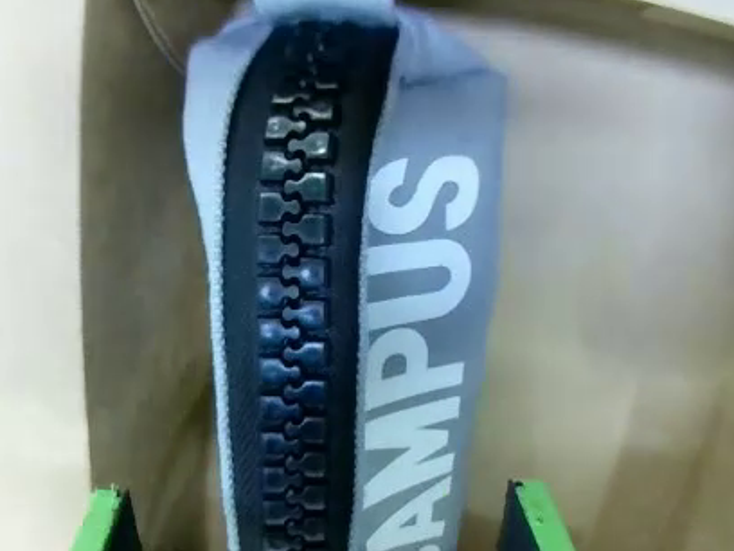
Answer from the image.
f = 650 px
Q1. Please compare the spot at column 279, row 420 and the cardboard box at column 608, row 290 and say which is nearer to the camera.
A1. The spot at column 279, row 420

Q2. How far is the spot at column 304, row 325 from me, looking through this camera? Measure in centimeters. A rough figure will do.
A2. 12 centimeters

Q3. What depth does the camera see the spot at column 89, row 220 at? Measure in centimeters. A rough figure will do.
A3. 14 centimeters

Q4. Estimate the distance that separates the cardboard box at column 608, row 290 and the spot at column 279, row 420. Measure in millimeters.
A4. 124 millimeters

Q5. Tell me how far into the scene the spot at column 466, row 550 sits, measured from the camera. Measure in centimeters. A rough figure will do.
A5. 23 centimeters

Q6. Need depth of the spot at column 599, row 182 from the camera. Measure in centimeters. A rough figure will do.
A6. 20 centimeters

